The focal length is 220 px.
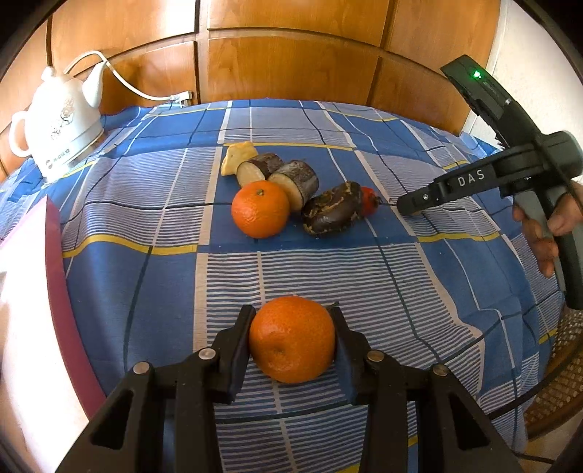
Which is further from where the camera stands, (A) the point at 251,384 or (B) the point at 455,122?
(B) the point at 455,122

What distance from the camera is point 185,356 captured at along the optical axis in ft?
0.334

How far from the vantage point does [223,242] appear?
153 mm

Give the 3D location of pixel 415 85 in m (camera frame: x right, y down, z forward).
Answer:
(0.320, -0.429, 0.380)

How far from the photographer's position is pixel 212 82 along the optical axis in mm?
339

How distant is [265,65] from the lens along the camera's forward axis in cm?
33.0

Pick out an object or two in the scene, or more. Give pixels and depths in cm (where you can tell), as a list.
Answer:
- wicker chair (561, 371)
- orange (292, 338): 8.5 cm
- white electric kettle (60, 124)
- wooden panel wall (292, 55)
- dark wrinkled fruit (332, 213): 14.2 cm

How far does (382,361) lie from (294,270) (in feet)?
0.285

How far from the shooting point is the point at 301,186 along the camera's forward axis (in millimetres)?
148

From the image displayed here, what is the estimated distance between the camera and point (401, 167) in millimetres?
258

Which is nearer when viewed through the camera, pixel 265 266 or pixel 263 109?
pixel 265 266

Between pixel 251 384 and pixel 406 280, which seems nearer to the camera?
pixel 251 384

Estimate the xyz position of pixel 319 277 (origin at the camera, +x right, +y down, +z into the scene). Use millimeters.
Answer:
(20, 16, 145)

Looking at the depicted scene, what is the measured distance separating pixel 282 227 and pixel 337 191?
1.81 inches

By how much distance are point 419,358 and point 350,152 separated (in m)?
0.246

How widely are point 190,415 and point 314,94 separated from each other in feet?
1.766

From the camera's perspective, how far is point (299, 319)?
8.9 cm

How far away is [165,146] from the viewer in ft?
0.746
